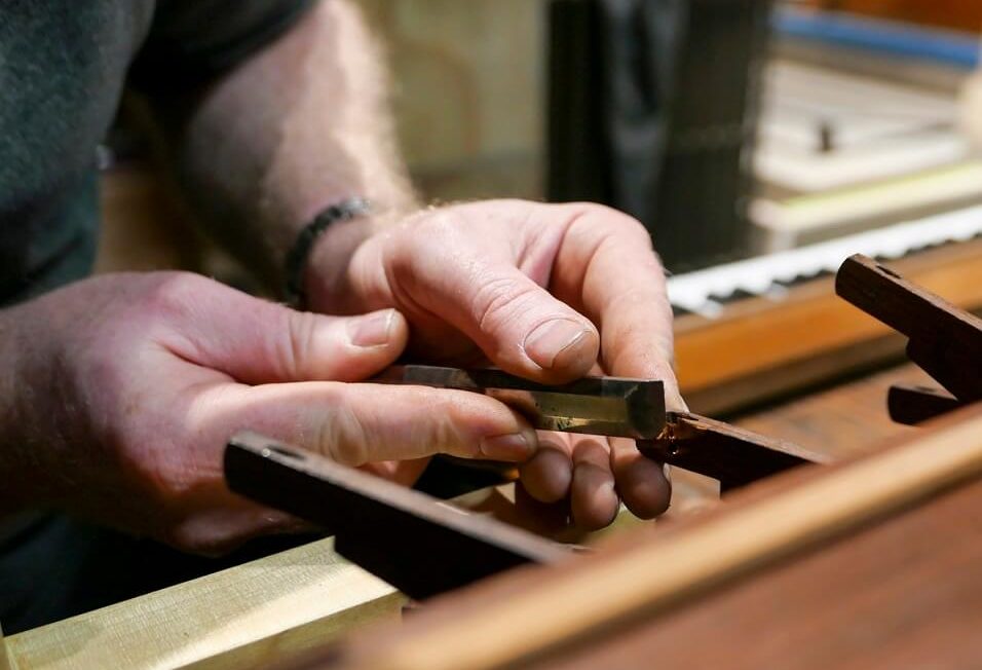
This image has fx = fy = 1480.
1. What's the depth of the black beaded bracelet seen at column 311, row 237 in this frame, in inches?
Looks like 22.2 inches.
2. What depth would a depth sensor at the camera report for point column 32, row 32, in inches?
Roughly 19.0 inches.
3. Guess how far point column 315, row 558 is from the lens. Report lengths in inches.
Somewhere near 15.9 inches.
